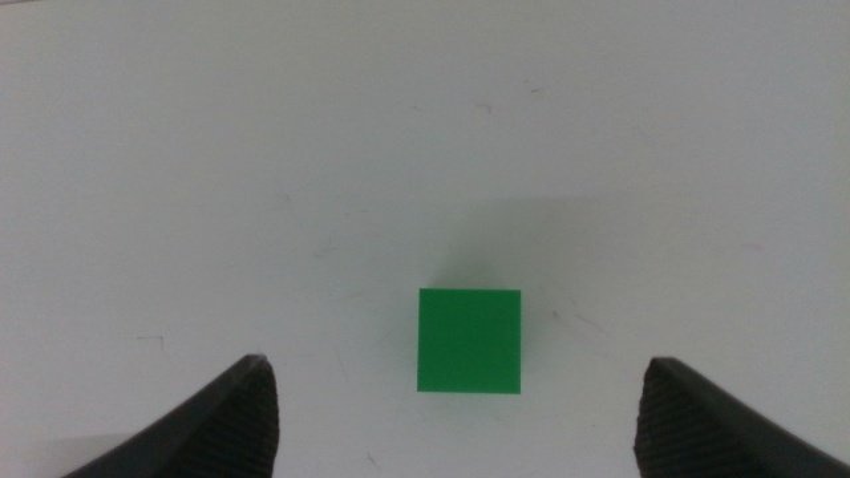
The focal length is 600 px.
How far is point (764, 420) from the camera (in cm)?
9.1
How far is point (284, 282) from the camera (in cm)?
34.2
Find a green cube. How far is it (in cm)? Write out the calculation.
Location: (468, 318)
Edges: (468, 290), (468, 392)
Size in the image = 392 - 290 = 102 px
Physical size ≈ 4.8 cm
Distance = focal length * physical size / size in the image = 600 * 4.8 / 102 = 28.2 cm
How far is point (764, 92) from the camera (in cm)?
34.9
